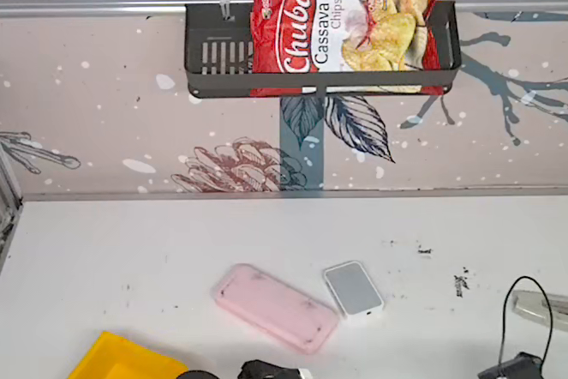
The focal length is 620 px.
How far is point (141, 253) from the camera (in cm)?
114.1
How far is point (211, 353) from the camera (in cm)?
105.1
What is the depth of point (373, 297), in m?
1.06
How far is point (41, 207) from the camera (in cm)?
124.1
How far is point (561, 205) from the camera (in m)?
1.22
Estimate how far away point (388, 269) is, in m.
1.12
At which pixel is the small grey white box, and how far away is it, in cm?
(354, 292), 106.2 cm
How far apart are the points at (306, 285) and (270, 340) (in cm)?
12.8
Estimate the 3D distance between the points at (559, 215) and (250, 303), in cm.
64.1
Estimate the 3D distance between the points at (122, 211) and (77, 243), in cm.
10.6
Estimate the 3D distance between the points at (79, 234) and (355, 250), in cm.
52.8
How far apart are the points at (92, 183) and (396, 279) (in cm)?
62.7
